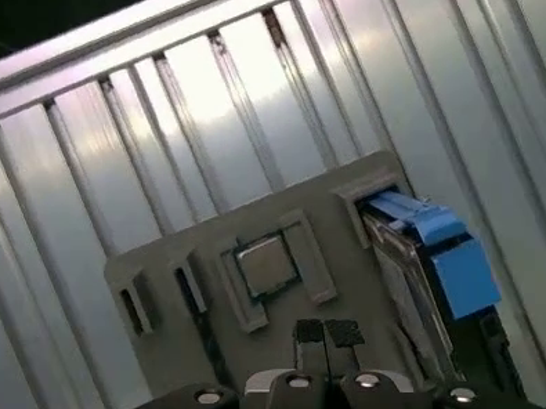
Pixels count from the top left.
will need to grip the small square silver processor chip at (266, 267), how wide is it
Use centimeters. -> 3.1 cm
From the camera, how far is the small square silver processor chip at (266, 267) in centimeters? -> 35.2 cm
